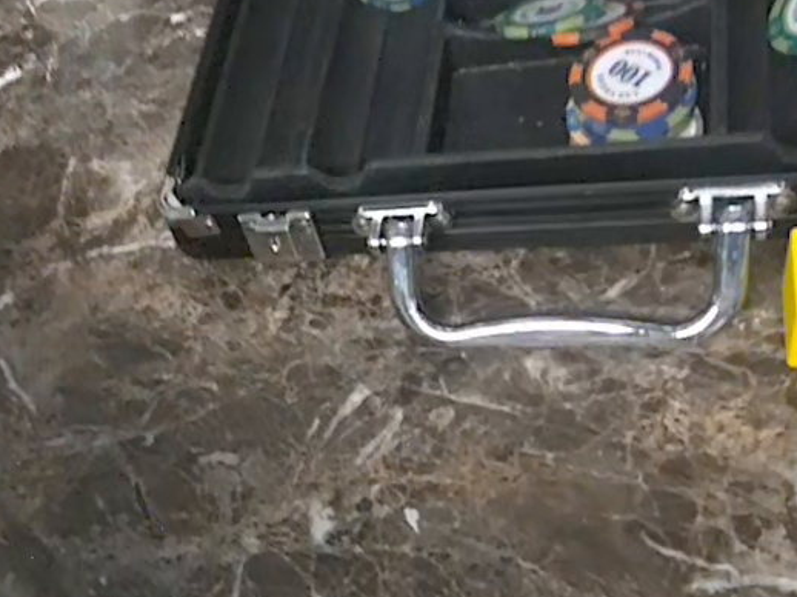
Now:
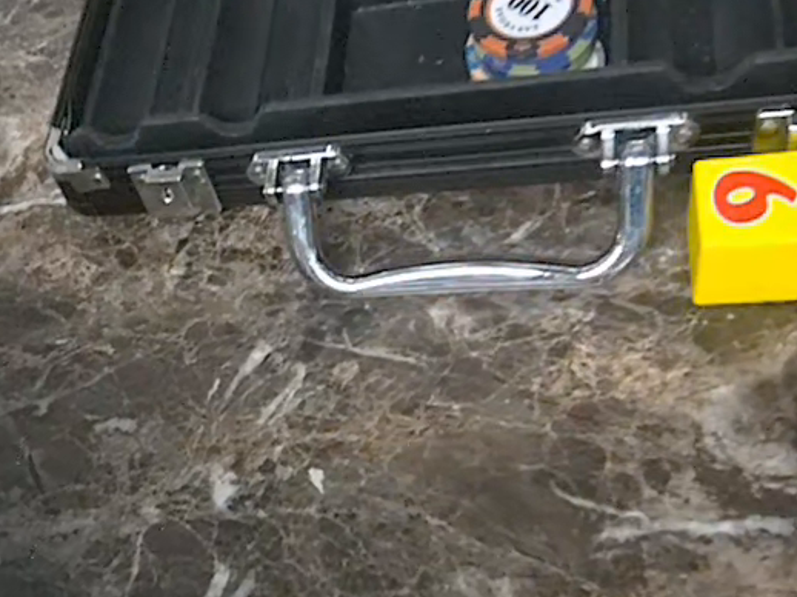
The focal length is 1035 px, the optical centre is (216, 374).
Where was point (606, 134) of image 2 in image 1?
[704, 200]
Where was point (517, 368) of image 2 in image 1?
[610, 421]
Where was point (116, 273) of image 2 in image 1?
[221, 313]
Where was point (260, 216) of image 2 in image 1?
[361, 265]
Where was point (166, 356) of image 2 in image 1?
[269, 394]
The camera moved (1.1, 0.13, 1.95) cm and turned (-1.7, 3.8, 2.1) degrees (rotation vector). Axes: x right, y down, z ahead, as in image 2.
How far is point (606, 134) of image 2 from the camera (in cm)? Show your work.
Match in image 1: (704, 200)
Lens distortion: small, but non-square pixels can throw off triangulation
Depth ≈ 29.2 cm
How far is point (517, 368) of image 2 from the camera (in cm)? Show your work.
Match in image 1: (610, 421)
Lens distortion: small
Corrected for the turn = (610, 421) rotated by (1.7, -3.8, -2.1) degrees = (534, 377)
Disparity in x = 534 − 517 = 17 px
Pixels from centre = 534 − 216 = 318 px
Depth = (focal length × move right − pixels from centre × move ahead) ÷ disparity = (1035 × 1.1 − 318 × 1.95) ÷ 17 = (1138.5 − 620.1) ÷ 17 = 518.4 ÷ 17 = 30.5 cm
